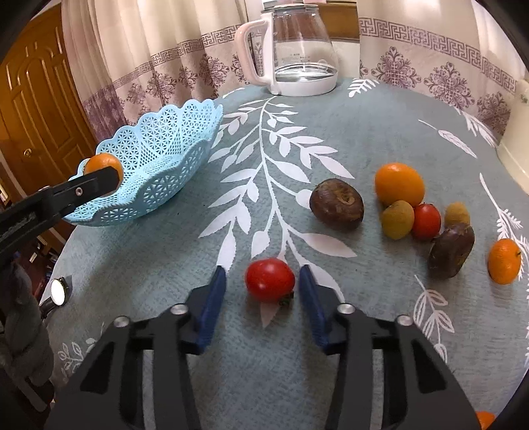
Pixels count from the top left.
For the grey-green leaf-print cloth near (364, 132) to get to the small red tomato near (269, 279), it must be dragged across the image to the left.
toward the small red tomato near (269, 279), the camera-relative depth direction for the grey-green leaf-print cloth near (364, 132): closer
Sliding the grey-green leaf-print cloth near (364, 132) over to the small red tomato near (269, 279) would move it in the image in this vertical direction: down.
